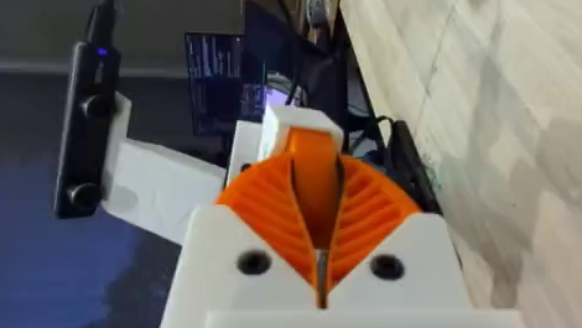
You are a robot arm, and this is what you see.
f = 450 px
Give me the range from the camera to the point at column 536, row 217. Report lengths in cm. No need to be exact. 29
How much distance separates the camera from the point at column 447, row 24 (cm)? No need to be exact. 41
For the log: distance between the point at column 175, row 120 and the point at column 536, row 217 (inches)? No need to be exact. 103
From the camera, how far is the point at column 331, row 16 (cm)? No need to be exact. 132
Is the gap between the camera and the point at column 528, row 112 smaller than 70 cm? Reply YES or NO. YES
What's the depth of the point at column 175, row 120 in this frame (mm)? 2751
